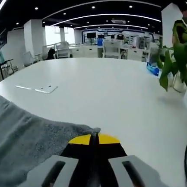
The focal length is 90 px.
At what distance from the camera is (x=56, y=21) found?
4128 mm

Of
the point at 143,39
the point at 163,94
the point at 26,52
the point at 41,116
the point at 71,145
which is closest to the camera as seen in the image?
the point at 71,145

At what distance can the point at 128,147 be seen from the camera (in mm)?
127

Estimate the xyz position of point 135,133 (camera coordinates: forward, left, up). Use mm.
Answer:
(150, -82, -76)

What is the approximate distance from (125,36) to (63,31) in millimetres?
4296

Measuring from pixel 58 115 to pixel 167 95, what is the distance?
0.349 metres

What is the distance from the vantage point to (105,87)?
30.6 cm

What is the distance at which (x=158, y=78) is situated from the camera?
1.170ft

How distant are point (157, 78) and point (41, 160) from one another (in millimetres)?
510

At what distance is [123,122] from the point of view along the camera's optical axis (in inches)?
6.91

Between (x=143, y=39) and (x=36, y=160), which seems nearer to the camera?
(x=36, y=160)

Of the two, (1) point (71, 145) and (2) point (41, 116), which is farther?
(2) point (41, 116)

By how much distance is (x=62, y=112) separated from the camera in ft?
0.676

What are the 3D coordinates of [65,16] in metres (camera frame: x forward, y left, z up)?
(3.695, 1.592, 4.464)

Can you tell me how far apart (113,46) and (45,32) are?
448.0 cm

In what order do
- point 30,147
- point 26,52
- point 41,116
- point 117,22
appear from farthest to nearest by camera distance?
point 117,22
point 26,52
point 41,116
point 30,147

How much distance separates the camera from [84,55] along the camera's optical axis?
2478 millimetres

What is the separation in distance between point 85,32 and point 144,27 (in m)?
4.417

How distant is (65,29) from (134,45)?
16.526 ft

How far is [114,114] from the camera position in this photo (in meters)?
0.197

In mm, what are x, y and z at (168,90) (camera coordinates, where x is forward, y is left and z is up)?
(269, -293, 10)

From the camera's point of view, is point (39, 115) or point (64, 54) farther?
point (64, 54)

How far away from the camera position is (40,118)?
0.185m
